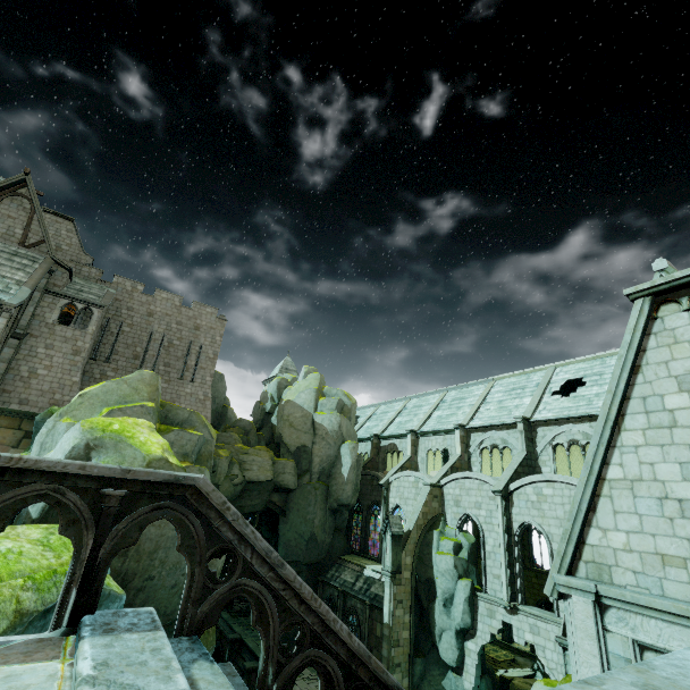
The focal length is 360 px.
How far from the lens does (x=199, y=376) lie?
3186 cm

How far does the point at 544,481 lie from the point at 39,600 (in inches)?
953

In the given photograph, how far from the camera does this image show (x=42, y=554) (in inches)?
274

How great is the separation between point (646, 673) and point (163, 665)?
3.79m

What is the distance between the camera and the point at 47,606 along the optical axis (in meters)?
4.92

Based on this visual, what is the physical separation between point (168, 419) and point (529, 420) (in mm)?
24688

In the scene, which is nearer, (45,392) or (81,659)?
(81,659)

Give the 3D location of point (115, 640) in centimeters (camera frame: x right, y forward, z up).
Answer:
(-162, 255, -209)

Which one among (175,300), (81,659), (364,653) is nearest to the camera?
(81,659)

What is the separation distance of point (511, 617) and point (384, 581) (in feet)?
28.3

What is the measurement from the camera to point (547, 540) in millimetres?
20929

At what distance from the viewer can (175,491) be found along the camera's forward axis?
3.47 m

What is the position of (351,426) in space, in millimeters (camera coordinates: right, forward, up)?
(595, 36112, -8132)

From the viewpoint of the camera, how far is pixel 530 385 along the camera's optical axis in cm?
3175

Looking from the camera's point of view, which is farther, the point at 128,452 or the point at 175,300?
the point at 175,300

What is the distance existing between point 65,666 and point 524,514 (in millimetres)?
25446

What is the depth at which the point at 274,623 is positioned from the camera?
3.64 metres

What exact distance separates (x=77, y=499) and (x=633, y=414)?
31.7 feet

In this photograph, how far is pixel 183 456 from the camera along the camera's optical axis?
62.3ft

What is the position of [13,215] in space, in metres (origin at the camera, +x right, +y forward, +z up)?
(-23.28, 25.21, 9.06)

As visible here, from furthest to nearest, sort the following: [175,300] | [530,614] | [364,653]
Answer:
1. [175,300]
2. [530,614]
3. [364,653]

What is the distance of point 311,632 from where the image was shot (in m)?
3.85

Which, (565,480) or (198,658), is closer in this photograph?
(198,658)
